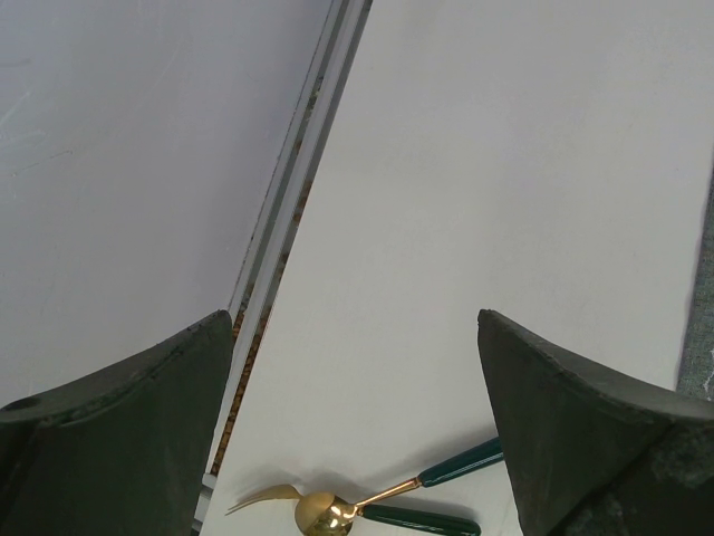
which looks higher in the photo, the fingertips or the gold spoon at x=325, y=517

the fingertips

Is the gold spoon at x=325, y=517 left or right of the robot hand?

left

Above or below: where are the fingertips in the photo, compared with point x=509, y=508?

above

